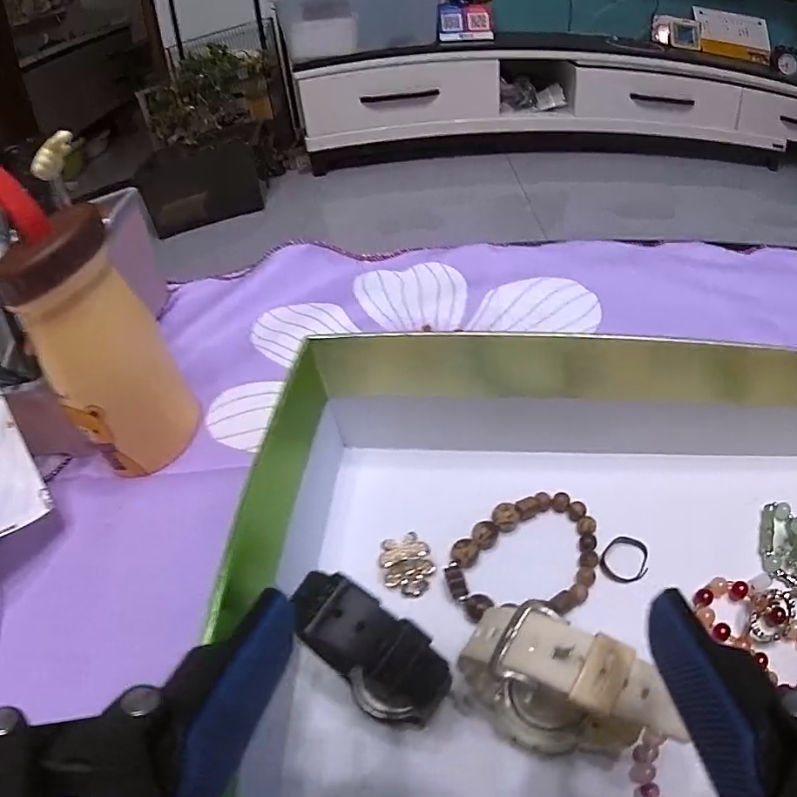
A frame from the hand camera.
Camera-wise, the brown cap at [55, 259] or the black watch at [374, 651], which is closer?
black watch
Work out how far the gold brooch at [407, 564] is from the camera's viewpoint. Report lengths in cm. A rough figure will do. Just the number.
21
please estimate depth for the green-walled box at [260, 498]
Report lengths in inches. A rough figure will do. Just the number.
7
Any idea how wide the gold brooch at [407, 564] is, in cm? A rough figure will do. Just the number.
2
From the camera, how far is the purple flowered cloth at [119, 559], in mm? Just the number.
224
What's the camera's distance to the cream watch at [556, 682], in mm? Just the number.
136
